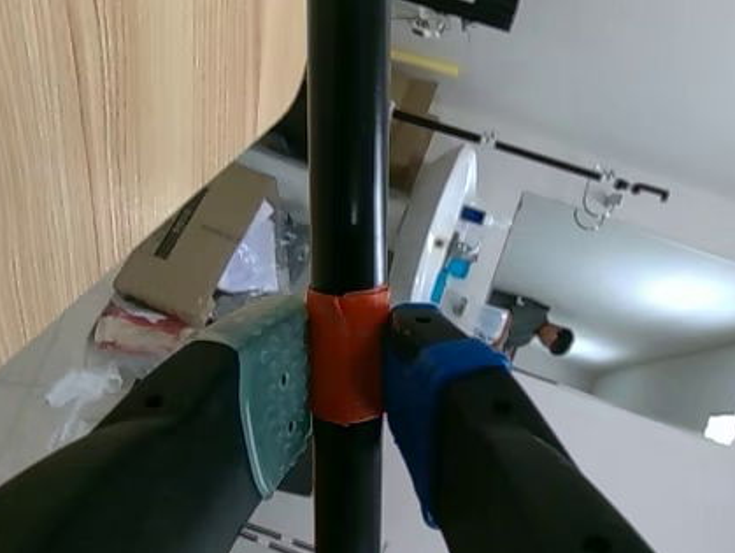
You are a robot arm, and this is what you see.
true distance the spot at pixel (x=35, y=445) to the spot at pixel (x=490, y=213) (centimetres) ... 153
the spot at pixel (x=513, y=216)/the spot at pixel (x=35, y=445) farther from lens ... spot at pixel (x=513, y=216)
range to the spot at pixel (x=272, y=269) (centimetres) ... 212
